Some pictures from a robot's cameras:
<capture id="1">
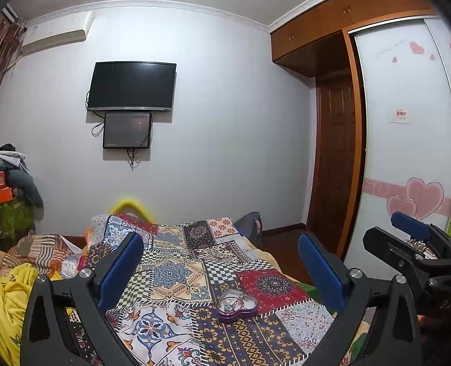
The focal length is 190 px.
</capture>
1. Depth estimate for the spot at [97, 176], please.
Around 1.28 m.
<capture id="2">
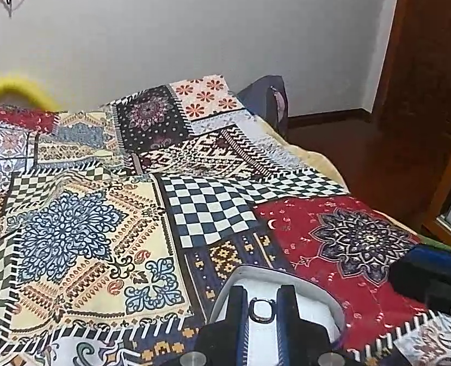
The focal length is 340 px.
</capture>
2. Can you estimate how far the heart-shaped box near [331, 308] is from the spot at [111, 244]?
Best guess: 0.21 m.
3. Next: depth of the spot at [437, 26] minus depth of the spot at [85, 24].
That's about 0.30 m.
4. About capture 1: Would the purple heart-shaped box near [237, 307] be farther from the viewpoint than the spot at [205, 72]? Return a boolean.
False
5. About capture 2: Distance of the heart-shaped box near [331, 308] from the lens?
Its depth is about 0.22 m.
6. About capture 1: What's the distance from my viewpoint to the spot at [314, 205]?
It's 2.11 m away.
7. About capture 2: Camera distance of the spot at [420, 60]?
Around 1.60 m.
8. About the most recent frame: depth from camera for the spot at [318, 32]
Somewhere near 1.64 m.
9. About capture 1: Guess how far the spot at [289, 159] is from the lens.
Roughly 2.04 m.
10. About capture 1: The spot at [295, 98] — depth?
The camera is 1.95 m from the spot at [295, 98].
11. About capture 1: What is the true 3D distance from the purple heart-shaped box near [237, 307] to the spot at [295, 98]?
I get 2.20 m.
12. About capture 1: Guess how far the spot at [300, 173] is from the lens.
Looks like 2.15 m.
